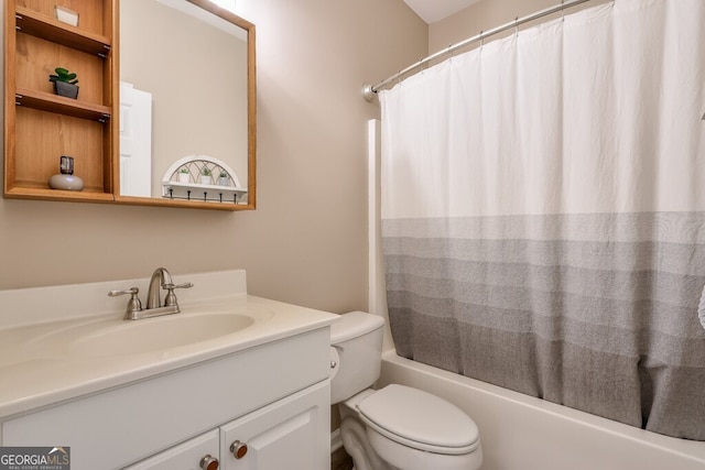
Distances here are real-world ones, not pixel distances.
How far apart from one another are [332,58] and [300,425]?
1544 millimetres

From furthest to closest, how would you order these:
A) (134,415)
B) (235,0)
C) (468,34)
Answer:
(468,34)
(235,0)
(134,415)

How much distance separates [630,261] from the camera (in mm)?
1068

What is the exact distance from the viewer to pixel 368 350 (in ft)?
4.73

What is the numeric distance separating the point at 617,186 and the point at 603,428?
0.80 m

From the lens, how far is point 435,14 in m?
2.13

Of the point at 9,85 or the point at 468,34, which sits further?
the point at 468,34

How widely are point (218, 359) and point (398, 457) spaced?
75 cm

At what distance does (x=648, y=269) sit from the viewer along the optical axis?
3.49 feet

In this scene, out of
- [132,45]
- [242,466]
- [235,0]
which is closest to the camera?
[242,466]

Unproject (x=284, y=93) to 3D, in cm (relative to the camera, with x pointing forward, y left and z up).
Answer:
(144, 29, 61)

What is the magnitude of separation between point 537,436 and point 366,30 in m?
2.02

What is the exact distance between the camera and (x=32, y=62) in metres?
0.87

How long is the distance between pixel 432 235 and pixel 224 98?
40.9 inches

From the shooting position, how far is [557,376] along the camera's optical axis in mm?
1254

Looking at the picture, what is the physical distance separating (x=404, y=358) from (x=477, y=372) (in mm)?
389

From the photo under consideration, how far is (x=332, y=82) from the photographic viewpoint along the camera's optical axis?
1638mm

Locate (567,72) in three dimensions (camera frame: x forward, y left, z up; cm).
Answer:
(118, -75, 57)

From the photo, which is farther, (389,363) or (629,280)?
(389,363)

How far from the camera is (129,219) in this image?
1041mm

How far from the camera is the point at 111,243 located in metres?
1.01

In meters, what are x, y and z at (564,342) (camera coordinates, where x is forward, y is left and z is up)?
(1.22, -0.77, -0.39)
